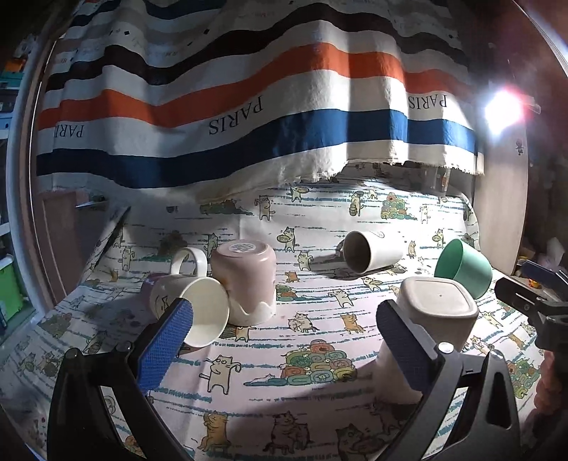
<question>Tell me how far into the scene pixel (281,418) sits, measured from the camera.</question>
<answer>133 millimeters.</answer>
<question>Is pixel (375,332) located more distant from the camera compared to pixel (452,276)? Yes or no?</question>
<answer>No.</answer>
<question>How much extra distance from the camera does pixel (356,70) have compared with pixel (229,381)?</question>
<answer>161 millimeters.</answer>
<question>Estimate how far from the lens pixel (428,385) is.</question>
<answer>53 millimeters.</answer>
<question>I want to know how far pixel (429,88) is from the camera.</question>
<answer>349 millimeters.</answer>
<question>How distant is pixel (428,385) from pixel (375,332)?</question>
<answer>201 millimeters.</answer>
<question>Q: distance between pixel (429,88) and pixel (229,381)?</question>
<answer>674 millimeters.</answer>
